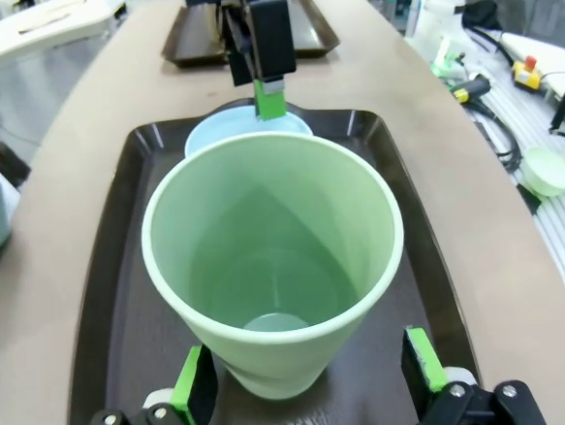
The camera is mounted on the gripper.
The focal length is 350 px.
[INFO] distance between the surface at (437, 296) and the surface at (273, 57): 21.9 cm
[INFO] est. distance the surface at (326, 8) to the surface at (76, 274): 73.1 cm
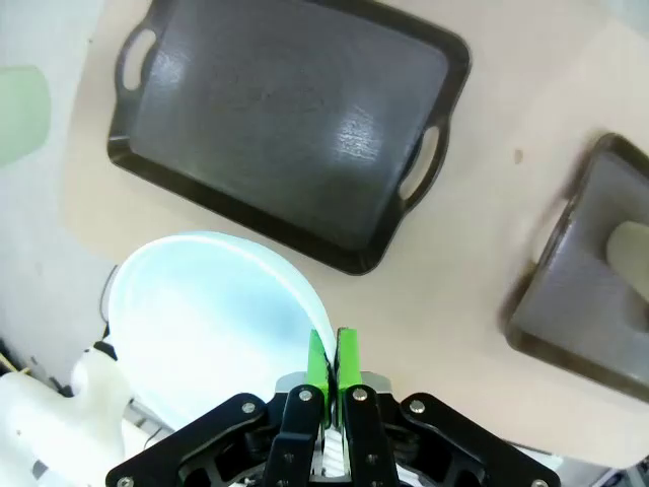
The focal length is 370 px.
[INFO] distance between the surface at (403, 378) and the surface at (417, 176): 26.9 cm
[INFO] est. distance the surface at (574, 179) to the surface at (113, 149): 58.3 cm
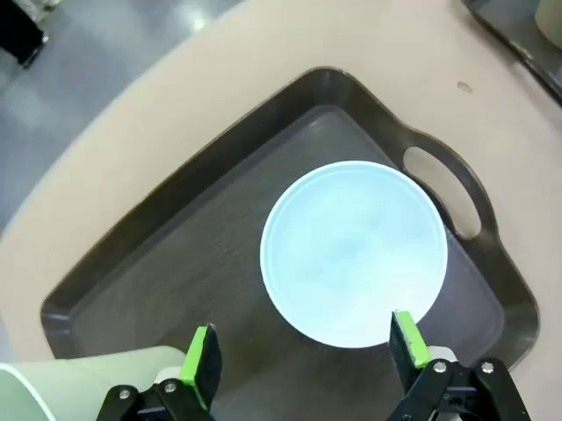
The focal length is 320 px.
[INFO] distance between the surface at (242, 239) and the surface at (465, 389): 20.1 cm
[INFO] est. distance the surface at (540, 231) to the surface at (84, 203): 44.7 cm
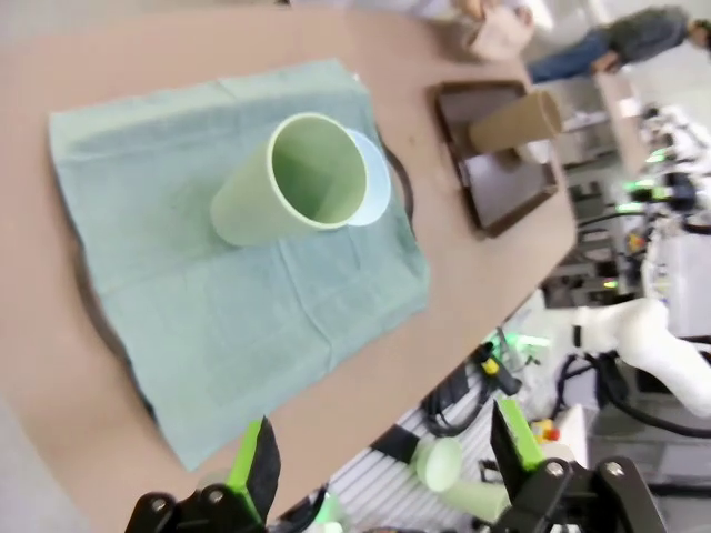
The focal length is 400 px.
[INFO] distance between the surface at (169, 189) and the surface at (600, 139): 365.1 cm
[INFO] est. distance the surface at (58, 519) to the surface at (484, 442): 89.9 cm
